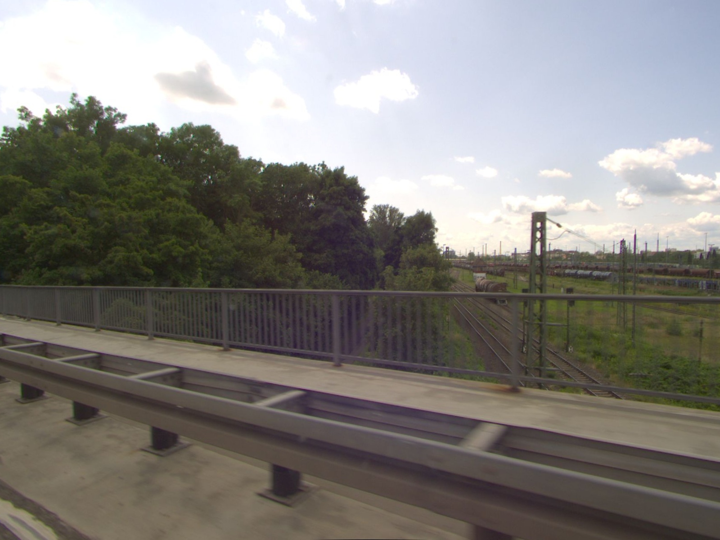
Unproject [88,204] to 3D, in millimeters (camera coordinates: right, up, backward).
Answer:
(-12243, 2821, -20275)

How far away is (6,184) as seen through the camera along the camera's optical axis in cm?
2184

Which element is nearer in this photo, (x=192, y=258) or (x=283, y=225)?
(x=192, y=258)

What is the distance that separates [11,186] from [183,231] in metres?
7.92

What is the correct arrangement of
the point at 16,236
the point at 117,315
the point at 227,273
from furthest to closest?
the point at 227,273 > the point at 16,236 > the point at 117,315

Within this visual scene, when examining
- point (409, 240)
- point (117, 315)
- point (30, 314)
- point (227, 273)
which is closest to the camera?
point (117, 315)

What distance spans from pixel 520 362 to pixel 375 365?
24562 millimetres

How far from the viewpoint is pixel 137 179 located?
2647 cm

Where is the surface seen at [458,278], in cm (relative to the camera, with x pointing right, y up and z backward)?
(899, -75, -4003)

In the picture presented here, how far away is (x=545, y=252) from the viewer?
1403 centimetres

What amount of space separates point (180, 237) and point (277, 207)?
34.3 meters

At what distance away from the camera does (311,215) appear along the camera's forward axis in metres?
57.3

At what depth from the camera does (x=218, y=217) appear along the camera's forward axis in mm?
51356

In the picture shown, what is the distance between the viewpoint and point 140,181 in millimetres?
26766

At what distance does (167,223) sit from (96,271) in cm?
804

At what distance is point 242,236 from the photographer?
112 ft

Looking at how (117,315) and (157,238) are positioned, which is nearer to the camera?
(117,315)

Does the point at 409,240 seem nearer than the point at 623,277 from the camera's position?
No

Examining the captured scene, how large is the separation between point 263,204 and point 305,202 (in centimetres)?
552

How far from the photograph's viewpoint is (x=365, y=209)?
2322 inches

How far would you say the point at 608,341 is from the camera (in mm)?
47954

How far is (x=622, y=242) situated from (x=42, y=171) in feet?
189

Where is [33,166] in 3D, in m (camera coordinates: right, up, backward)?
(-18.05, 5.49, -24.93)
